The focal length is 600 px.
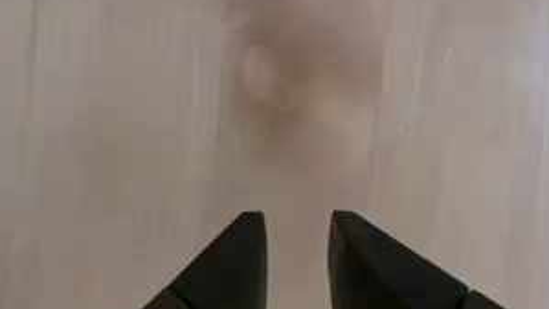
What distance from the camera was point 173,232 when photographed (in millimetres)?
150

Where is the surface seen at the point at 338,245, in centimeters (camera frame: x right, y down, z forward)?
(0.9, 1.3, 9.0)

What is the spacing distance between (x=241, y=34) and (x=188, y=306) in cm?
9.9

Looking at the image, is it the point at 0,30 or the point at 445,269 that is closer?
the point at 0,30

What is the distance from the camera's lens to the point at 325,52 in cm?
16.3

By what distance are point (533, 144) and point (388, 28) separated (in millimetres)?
59

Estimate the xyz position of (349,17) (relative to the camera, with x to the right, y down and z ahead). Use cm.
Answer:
(2.0, -3.8, 16.5)

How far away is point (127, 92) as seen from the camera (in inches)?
5.72

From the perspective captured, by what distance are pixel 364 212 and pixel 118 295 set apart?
6.9cm

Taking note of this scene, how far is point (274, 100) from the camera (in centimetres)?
15.8

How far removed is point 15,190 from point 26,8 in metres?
0.044

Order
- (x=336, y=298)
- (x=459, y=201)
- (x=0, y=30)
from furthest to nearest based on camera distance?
1. (x=459, y=201)
2. (x=0, y=30)
3. (x=336, y=298)

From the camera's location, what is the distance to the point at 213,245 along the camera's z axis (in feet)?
0.290

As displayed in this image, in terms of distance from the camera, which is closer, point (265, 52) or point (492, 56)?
point (265, 52)

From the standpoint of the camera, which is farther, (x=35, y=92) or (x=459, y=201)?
(x=459, y=201)

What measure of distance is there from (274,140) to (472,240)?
68 mm

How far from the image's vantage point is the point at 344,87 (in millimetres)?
165

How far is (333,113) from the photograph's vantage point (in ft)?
0.537

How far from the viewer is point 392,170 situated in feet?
0.558

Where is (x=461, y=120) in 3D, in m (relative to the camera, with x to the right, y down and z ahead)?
(0.054, -0.010, 0.177)

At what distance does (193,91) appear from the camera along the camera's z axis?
0.495 feet

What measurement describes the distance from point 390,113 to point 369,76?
0.47 inches

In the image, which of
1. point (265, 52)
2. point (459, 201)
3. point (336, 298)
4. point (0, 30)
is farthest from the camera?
point (459, 201)
